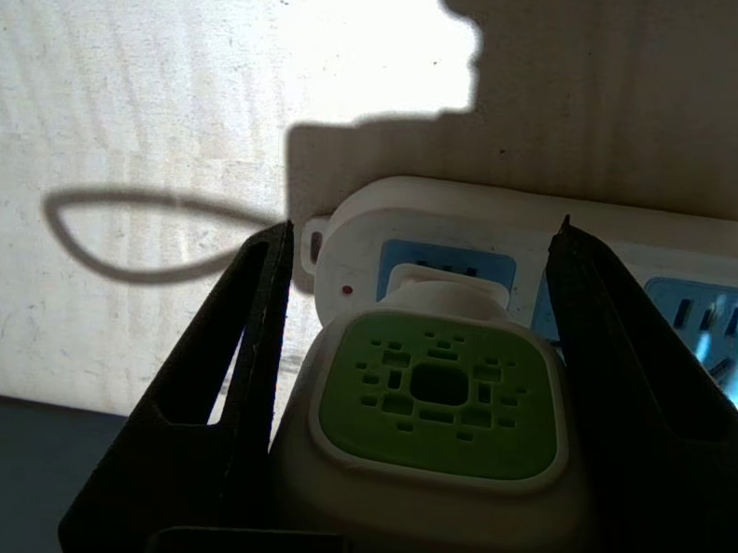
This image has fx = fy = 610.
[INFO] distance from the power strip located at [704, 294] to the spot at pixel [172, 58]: 16.1 cm
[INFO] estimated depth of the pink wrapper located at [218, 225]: can't see any pink wrapper
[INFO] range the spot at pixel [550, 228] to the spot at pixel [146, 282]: 13.9 cm
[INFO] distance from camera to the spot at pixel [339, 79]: 17.1 cm
